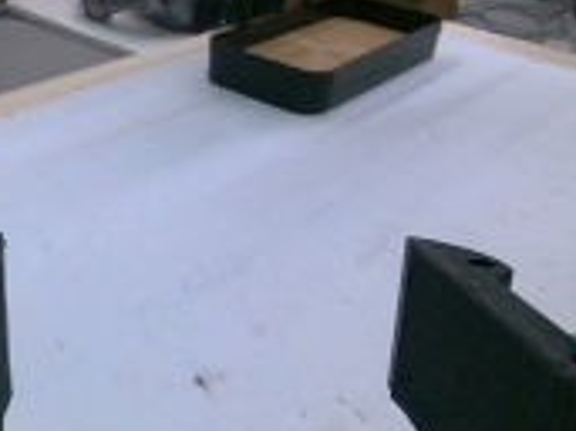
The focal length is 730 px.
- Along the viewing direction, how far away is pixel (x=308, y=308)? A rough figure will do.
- 0.32m.
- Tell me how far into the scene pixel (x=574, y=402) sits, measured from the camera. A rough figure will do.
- 0.07m.
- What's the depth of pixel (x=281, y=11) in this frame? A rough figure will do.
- 0.61m.
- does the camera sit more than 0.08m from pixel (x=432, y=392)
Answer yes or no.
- Yes.
